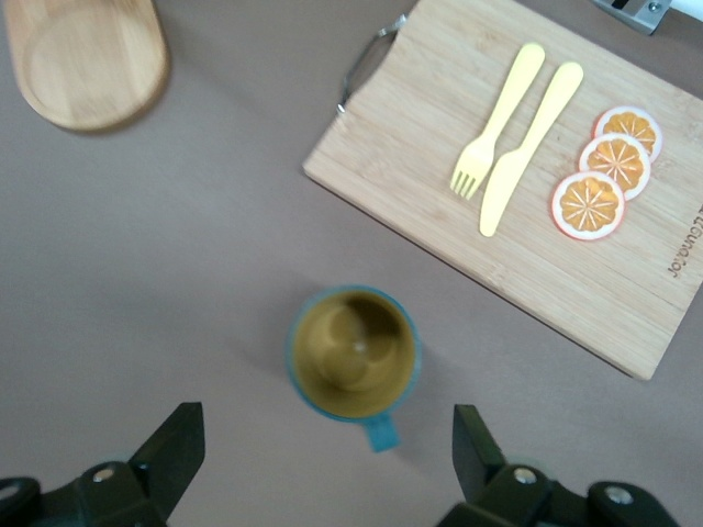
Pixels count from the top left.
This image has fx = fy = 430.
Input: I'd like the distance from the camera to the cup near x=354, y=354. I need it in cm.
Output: Roughly 35.3 cm.
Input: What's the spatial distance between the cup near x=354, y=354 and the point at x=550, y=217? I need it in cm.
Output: Roughly 19.9 cm.
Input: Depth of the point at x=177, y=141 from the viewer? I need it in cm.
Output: Close to 38.7 cm.
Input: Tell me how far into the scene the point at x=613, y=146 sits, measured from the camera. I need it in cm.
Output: Roughly 35.4 cm.
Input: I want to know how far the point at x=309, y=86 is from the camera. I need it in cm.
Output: Estimated at 39.3 cm.
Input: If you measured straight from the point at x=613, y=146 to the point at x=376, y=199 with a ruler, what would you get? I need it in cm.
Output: Looks like 20.4 cm.
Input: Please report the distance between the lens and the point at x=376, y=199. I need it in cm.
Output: Roughly 35.9 cm from the viewpoint.
